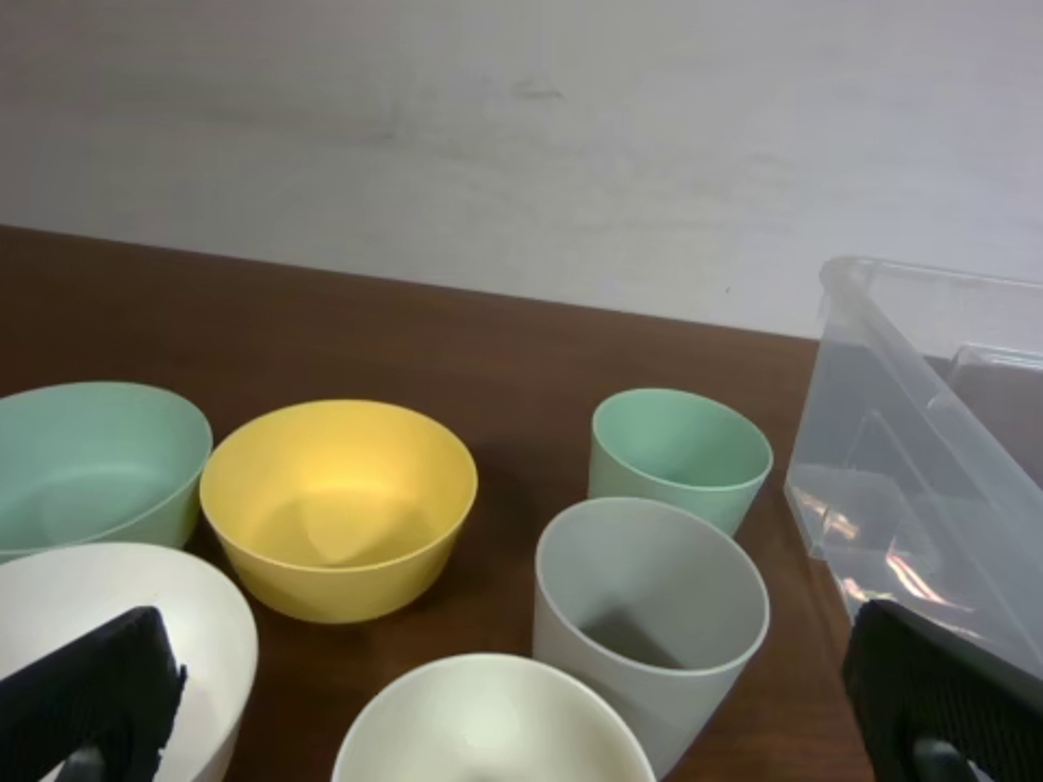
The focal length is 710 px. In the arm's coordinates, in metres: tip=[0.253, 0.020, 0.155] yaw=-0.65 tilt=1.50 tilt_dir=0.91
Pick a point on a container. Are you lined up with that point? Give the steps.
Container: pixel (1002, 487)
Where the gripper would land if it went straight down: below the image
Error right in the image ~ 0.151 m
Error up in the image ~ 0.102 m
Image right, in the arm's axes = (cos(yaw), sin(yaw)) = (cos(-0.65), sin(-0.65)) = (0.796, -0.605)
Image up, in the arm's axes = (-sin(yaw), cos(yaw)) = (0.605, 0.796)
Move = error right * image right + error up * image up = 0.151 * (0.796, -0.605) + 0.102 * (0.605, 0.796) = (0.182, -0.010) m
New position = tip + move = (0.253, 0.020) + (0.182, -0.010) = (0.435, 0.010) m
Length of the move = sqrt(0.182**2 + (-0.010)**2) = 0.182 m
Lined up (within 0.02 m)? 0.182 >= 0.02, so no
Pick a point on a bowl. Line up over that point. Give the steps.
Bowl: pixel (340, 481)
Where the gripper would land if it went straight down: below the image
Error right in the image ~ -0.075 m
Error up in the image ~ 0.229 m
Image right, in the arm's axes = (cos(yaw), sin(yaw)) = (cos(-0.65), sin(-0.65)) = (0.796, -0.605)
Image up, in the arm's axes = (-sin(yaw), cos(yaw)) = (0.605, 0.796)
Move = error right * image right + error up * image up = -0.075 * (0.796, -0.605) + 0.229 * (0.605, 0.796) = (0.079, 0.228) m
New position = tip + move = (0.253, 0.020) + (0.079, 0.228) = (0.332, 0.248) m
Length of the move = sqrt(0.079**2 + 0.228**2) = 0.241 m
Lined up to begin with (within 0.02 m)? 0.241 >= 0.02, so no
